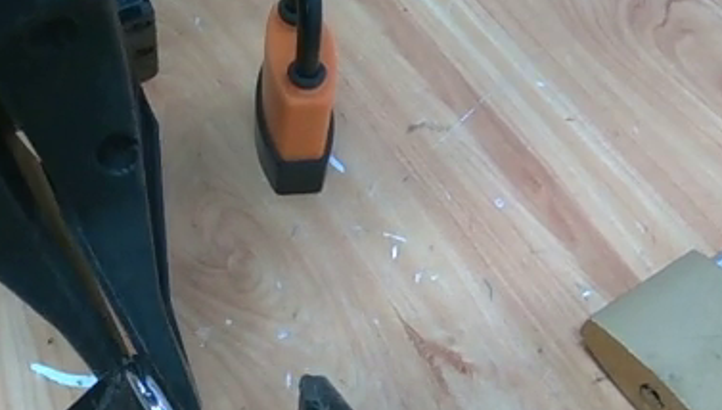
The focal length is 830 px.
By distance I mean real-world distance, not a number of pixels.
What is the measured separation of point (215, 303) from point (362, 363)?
0.047 meters

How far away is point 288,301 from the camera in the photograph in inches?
9.56

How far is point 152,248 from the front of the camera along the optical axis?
0.162 metres

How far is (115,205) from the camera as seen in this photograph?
0.504 feet

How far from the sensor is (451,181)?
277 mm

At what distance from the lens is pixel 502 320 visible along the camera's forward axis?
249mm

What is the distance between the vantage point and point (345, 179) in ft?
0.893

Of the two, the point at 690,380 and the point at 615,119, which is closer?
the point at 690,380

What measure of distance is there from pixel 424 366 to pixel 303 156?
0.238 feet

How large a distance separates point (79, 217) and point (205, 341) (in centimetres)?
8.8

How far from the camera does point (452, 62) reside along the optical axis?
308 millimetres

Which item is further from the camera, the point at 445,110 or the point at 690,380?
the point at 445,110

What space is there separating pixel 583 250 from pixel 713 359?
2.06 inches

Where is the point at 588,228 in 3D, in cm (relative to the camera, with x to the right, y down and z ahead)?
(7.1, 0.8, 27.3)

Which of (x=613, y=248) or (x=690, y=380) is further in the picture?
(x=613, y=248)

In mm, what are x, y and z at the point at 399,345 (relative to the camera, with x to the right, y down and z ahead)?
(11, 41, 239)

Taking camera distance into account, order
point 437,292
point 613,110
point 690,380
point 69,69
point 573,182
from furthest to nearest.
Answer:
point 613,110 > point 573,182 > point 437,292 > point 690,380 > point 69,69

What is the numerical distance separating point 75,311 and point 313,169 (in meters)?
0.107

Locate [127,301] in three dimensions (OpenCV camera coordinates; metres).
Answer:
(-0.049, 0.020, 0.166)

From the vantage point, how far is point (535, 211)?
0.274 m

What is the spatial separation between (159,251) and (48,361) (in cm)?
7.5

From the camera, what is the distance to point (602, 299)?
258 millimetres

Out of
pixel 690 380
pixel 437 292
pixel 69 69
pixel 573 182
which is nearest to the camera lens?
pixel 69 69
